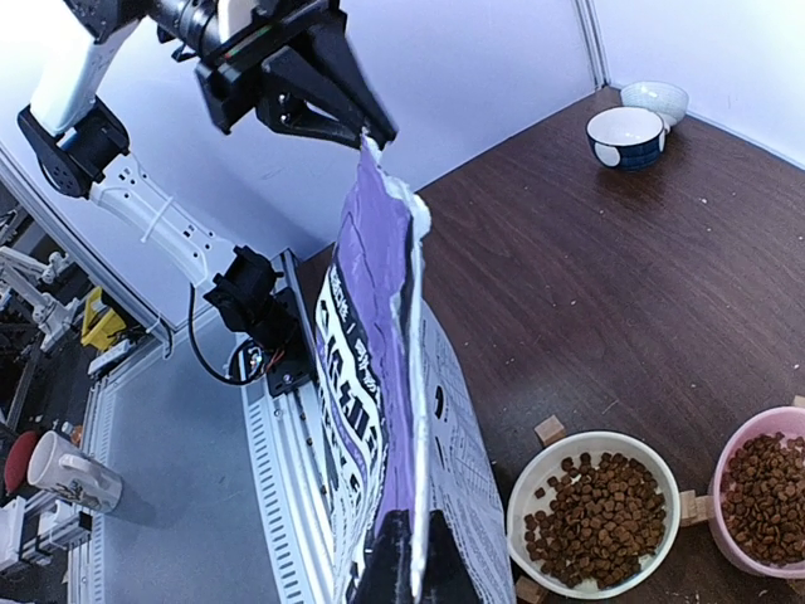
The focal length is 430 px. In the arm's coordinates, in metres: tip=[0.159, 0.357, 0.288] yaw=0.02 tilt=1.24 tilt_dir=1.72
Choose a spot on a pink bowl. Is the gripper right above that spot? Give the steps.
Pink bowl: at (761, 422)
Going straight down, the gripper lands at: (546, 598)
Offset right in the picture: about 0.195 m
Offset up in the picture: about 0.075 m
Picture right, in the arm's axes = (cos(yaw), sin(yaw)) = (cos(0.02), sin(0.02)) = (1.000, 0.020)
Picture up, in the arm's axes = (-sin(yaw), cos(yaw)) = (-0.020, 1.000)
Move = offset right * picture right + offset up * picture up = 0.195 * (1.000, 0.020) + 0.075 * (-0.020, 1.000) = (0.194, 0.079) m
Target = tip + move = (0.159, 0.357) + (0.194, 0.079) = (0.353, 0.436) m
Distance to move = sqrt(0.194^2 + 0.079^2) = 0.209 m
Lined up (within 0.02 m)? 0.209 >= 0.02, so no
